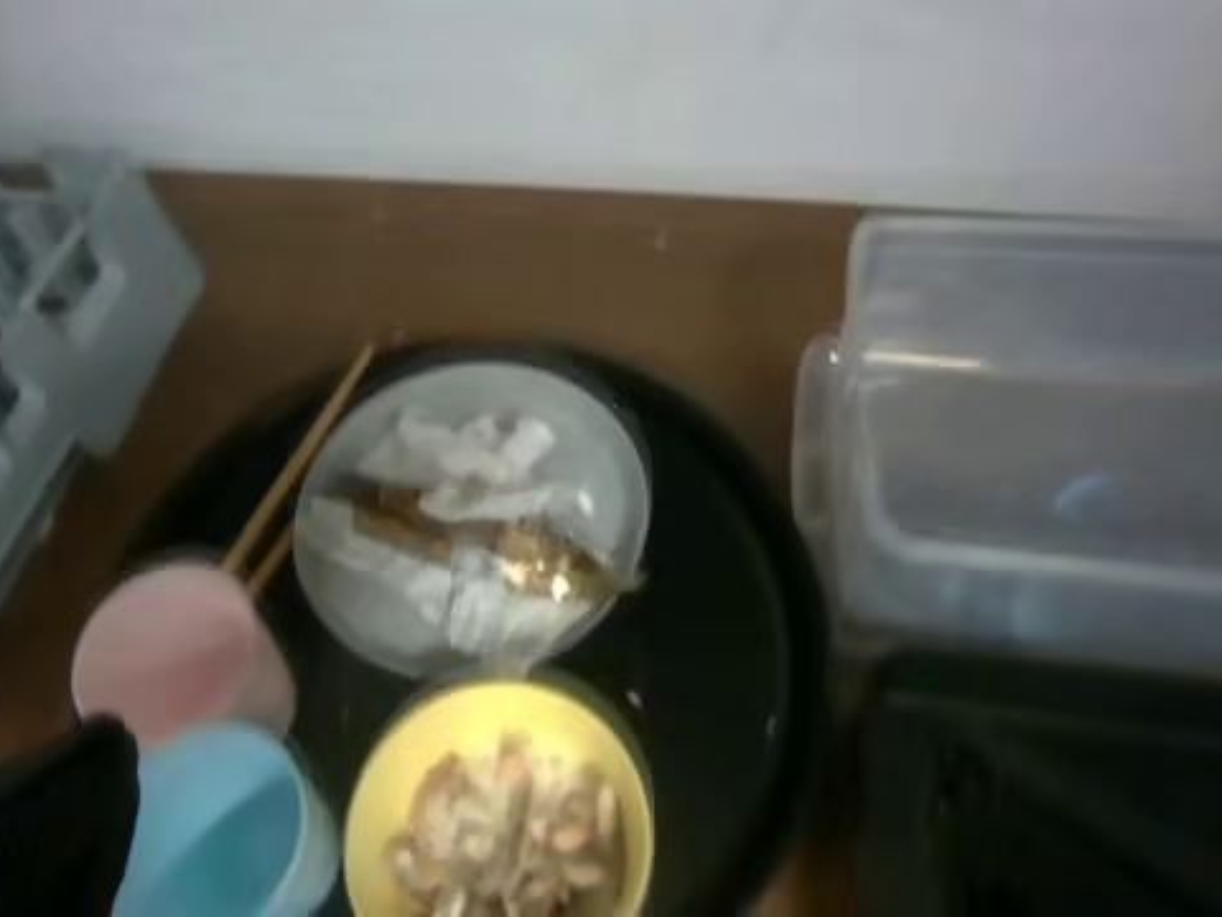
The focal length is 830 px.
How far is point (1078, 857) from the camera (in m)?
0.069
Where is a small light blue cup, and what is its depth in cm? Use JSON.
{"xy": [235, 849], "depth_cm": 32.0}
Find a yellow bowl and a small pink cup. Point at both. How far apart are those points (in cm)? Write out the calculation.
Yellow bowl: pixel (462, 717), depth ≈ 35.8 cm
Small pink cup: pixel (179, 661), depth ≈ 33.6 cm
Offset across the image ≈ 11.7 cm
Depth offset = 35.8 − 33.6 = 2.2 cm
Total distance = √(offset across the image² + depth offset²) = √(11.7² + 2.2²) = 11.9 cm
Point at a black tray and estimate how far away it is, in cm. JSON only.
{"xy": [698, 661], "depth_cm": 39.4}
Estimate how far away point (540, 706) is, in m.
0.350
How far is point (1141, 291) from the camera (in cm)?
48.8
